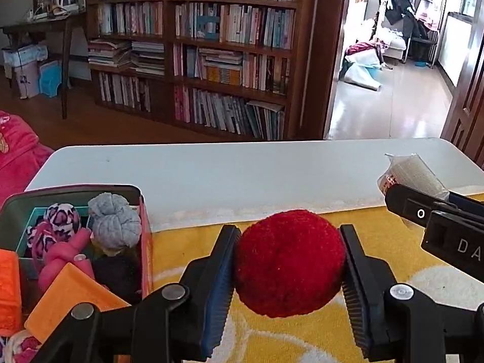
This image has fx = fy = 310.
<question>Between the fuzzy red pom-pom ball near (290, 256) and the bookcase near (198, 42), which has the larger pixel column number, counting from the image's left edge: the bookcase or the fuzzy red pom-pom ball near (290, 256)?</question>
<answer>the fuzzy red pom-pom ball</answer>
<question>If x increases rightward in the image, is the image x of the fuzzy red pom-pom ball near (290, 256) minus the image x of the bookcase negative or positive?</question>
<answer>positive</answer>
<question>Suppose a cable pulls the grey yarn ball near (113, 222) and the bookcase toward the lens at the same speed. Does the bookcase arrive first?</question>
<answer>no</answer>
